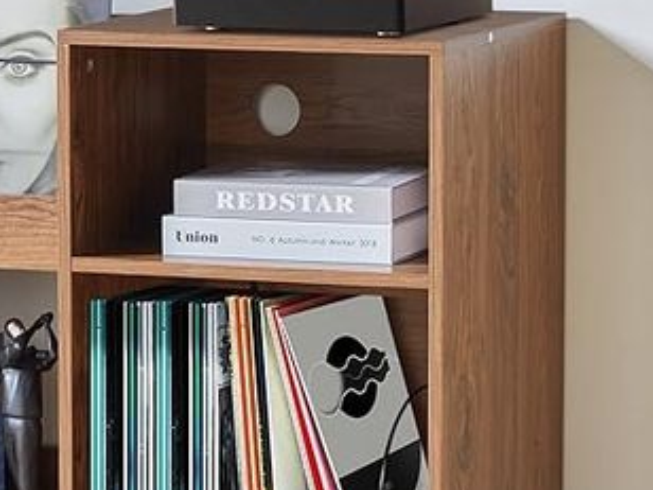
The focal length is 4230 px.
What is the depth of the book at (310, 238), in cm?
386.2
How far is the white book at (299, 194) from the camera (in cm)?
387.1
